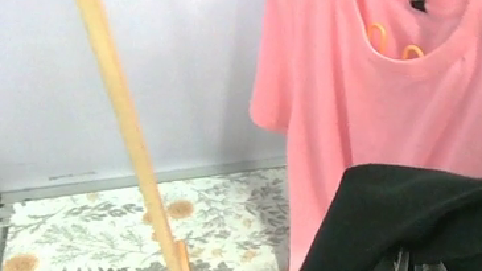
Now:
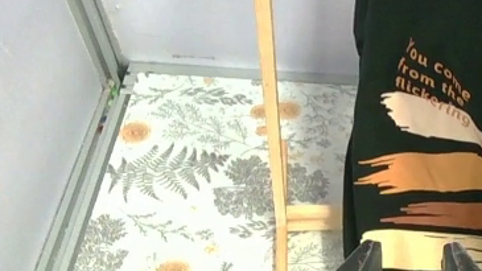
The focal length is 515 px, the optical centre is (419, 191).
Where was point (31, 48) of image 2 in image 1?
out of view
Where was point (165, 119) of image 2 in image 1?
[52, 245]
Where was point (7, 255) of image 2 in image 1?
out of view
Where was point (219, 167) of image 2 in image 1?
out of view
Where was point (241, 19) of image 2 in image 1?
[116, 131]
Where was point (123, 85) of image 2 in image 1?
out of view
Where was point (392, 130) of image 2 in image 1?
moved
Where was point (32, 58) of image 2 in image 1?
out of view
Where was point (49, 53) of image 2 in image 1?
out of view
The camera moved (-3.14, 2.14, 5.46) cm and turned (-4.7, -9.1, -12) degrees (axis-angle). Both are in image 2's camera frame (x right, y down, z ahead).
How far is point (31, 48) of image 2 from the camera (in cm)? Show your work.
Match in image 1: out of view, so can't triangulate
Estimated depth ≈ 59.6 cm
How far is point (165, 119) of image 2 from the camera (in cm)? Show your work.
Match in image 1: (52, 245)
Lens distortion: too large to triangulate
Estimated depth ≈ 74.4 cm
